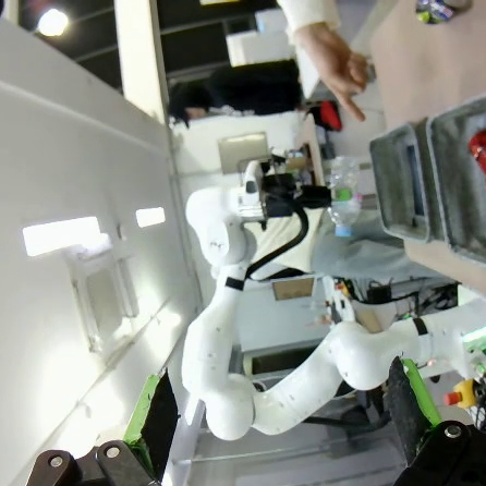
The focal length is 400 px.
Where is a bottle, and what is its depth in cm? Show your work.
Location: (347, 201)
Edge pixels: (331, 197), (361, 197)
Size in the image = 361 - 331 = 30 px
Real size ≈ 6.3 cm
Depth = focal length · real size / size in the image = 400 · 6.3 / 30 = 84.0 cm
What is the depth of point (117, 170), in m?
3.695
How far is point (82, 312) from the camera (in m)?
2.554
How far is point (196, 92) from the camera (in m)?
2.399
